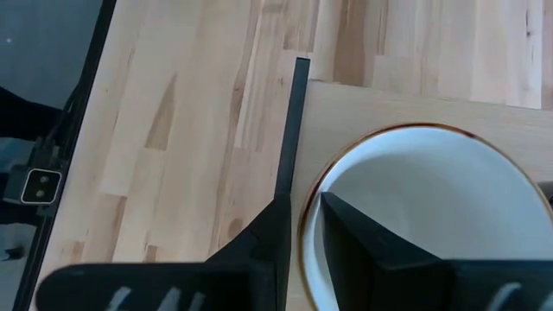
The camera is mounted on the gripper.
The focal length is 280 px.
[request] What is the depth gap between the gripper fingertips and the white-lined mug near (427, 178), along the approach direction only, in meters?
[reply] 0.025
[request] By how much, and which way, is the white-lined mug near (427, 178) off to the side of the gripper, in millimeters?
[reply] 59 right
